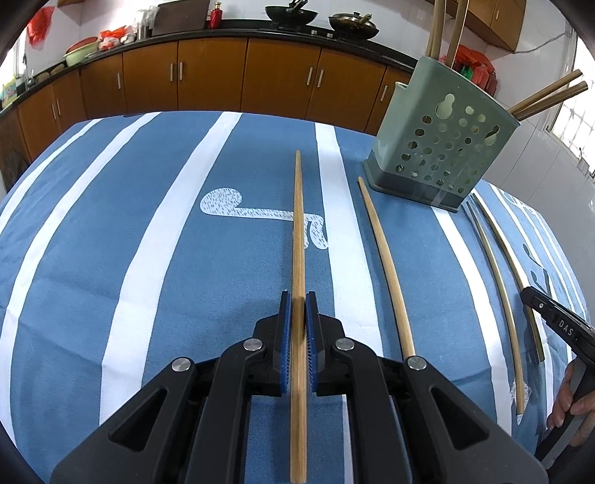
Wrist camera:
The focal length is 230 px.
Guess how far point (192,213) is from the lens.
161 mm
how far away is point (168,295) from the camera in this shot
118 mm
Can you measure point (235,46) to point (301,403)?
1341 mm
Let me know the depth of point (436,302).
149 mm
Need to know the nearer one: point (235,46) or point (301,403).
point (301,403)
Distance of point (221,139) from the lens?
234 mm
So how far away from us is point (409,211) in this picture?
215 mm
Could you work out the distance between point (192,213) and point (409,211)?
199 mm
